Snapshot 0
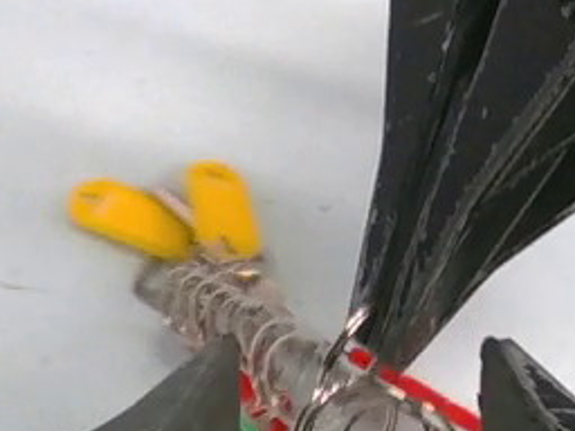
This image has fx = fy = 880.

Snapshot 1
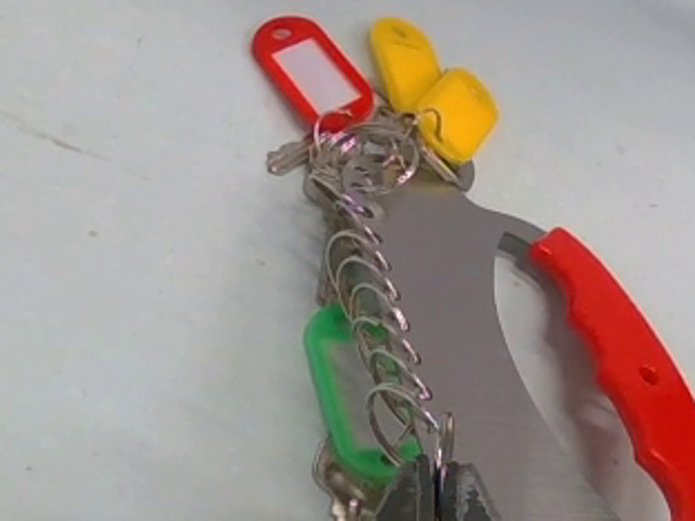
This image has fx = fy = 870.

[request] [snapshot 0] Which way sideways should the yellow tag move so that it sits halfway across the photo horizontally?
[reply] right
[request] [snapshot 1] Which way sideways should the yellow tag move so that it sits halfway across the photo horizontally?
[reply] left
